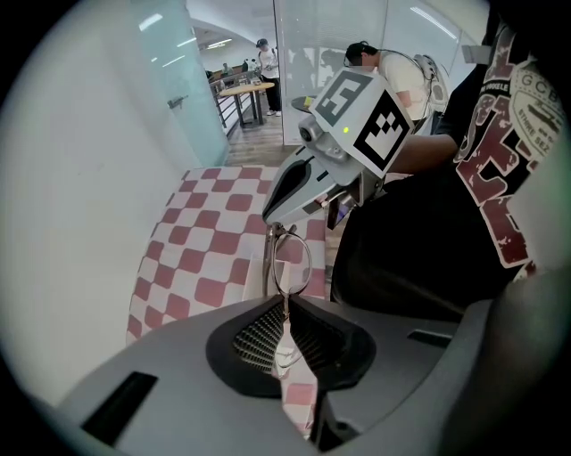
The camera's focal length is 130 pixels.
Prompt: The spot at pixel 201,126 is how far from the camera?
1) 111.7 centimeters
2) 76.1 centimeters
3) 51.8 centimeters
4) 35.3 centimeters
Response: 1

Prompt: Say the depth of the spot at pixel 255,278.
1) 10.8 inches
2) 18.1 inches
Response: 1

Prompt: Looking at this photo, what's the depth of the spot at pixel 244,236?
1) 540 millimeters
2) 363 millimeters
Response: 2

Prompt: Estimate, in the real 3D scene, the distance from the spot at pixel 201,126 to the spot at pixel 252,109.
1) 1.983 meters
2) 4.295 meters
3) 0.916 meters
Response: 1

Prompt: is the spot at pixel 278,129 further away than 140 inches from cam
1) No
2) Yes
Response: 1

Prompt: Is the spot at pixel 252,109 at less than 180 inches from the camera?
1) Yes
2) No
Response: 1

